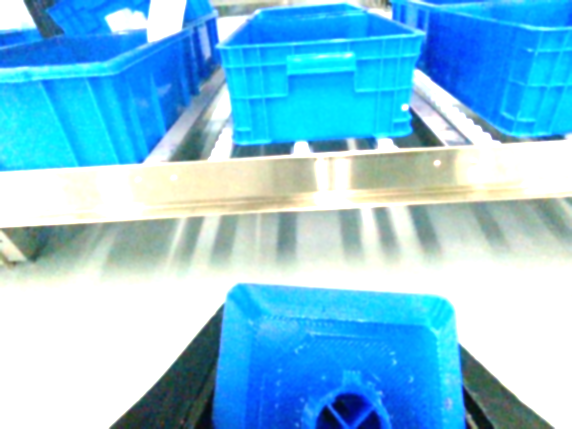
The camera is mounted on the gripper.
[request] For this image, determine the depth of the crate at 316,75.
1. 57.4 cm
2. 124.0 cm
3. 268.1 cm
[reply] 1
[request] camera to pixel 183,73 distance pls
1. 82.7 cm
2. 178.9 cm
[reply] 1
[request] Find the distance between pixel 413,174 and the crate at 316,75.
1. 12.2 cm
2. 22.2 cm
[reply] 2
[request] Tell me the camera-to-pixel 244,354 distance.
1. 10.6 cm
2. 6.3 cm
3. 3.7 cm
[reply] 2
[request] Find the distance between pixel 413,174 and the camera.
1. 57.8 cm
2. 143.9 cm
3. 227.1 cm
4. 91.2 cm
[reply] 1
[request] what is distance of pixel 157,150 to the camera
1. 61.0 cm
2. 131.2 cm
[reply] 1
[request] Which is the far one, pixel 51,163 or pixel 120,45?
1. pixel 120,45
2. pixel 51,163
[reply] 1
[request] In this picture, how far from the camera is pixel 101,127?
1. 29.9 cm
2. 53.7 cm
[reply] 2
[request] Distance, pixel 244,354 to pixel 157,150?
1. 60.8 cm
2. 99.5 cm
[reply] 1
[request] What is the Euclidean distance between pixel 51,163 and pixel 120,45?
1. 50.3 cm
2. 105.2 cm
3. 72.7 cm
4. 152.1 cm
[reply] 1
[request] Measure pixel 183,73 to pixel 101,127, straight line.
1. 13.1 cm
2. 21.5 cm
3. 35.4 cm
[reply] 3
